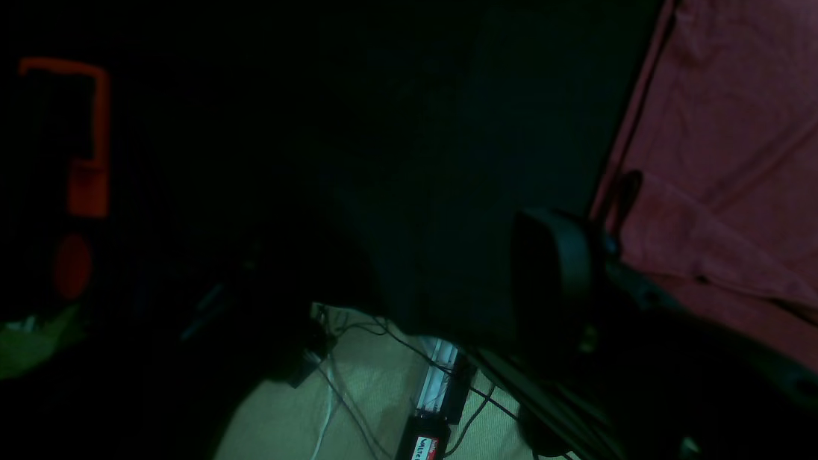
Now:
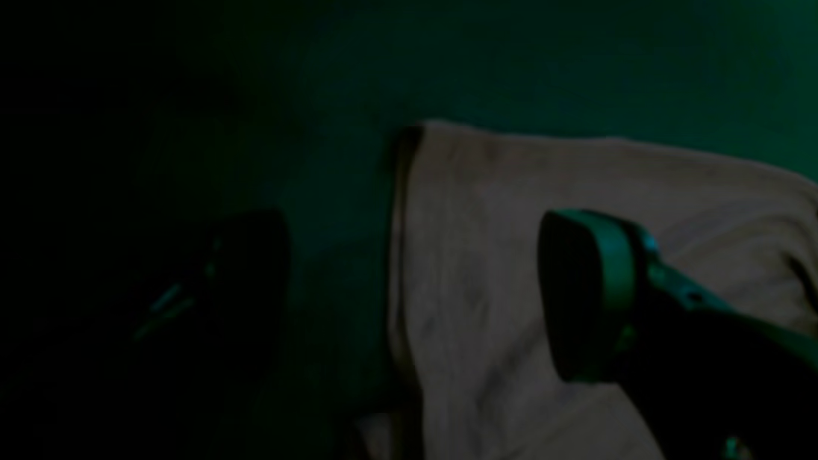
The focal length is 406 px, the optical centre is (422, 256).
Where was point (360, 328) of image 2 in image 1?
[639, 28]
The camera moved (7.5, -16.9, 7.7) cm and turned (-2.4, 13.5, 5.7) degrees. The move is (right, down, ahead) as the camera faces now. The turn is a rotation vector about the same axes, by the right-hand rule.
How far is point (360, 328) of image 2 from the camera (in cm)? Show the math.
Match in image 1: (639, 28)
Lens distortion: small
With the camera's turn undone = (639, 28) rotated by (2.4, -13.5, -5.7) degrees = (509, 11)
Disparity in y = 11 - 328 = -317 px
Pixels from centre = 11 - 256 = -245 px
Depth = (focal length * move down - pixels from centre * move ahead) / disparity = (406 * (-16.9) - (-245) * 7.7) / (-317) = (-6861.4 - (-1886.5)) / (-317) = -4974.9 / (-317) = 15.7 cm
